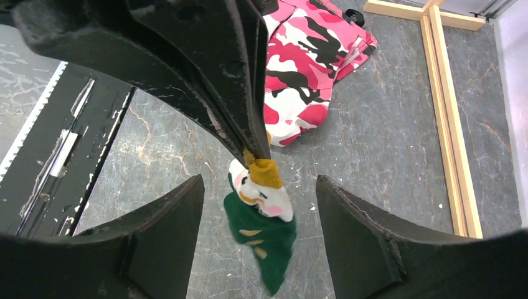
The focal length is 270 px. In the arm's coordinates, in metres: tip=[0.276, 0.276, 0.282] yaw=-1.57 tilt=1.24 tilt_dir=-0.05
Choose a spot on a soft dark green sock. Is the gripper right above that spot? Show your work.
Soft dark green sock: at (261, 232)
Going straight down, the gripper lands at: (259, 180)
Offset right in the picture ≈ 0.007 m
Offset up in the picture ≈ -0.025 m
Picture right, in the arm's axes = (cos(yaw), sin(yaw)) = (cos(-1.57), sin(-1.57)) = (0.001, -1.000)
Picture up, in the arm's axes = (-sin(yaw), cos(yaw)) = (1.000, 0.001)
Move = offset right · picture right + offset up · picture up = 0.007 · (0.001, -1.000) + (-0.025) · (1.000, 0.001) = (-0.025, -0.007) m
New position = tip + move = (0.276, 0.276) + (-0.025, -0.007) = (0.251, 0.269) m
Length of the move = √((-0.025)² + (-0.007)²) = 0.026 m
Lined up (within 0.02 m)? 0.026 ≥ 0.02, so no
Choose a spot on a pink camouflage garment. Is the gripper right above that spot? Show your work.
Pink camouflage garment: at (319, 46)
Going straight down, the gripper lands at: (259, 180)
Offset right in the picture ≈ 0.140 m
Offset up in the picture ≈ 0.307 m
Picture right, in the arm's axes = (cos(yaw), sin(yaw)) = (cos(-1.57), sin(-1.57)) = (0.001, -1.000)
Picture up, in the arm's axes = (-sin(yaw), cos(yaw)) = (1.000, 0.001)
Move = offset right · picture right + offset up · picture up = 0.140 · (0.001, -1.000) + 0.307 · (1.000, 0.001) = (0.307, -0.140) m
New position = tip + move = (0.276, 0.276) + (0.307, -0.140) = (0.583, 0.136) m
Length of the move = √(0.307² + (-0.140)²) = 0.337 m
Lined up (within 0.02 m)? 0.337 ≥ 0.02, so no
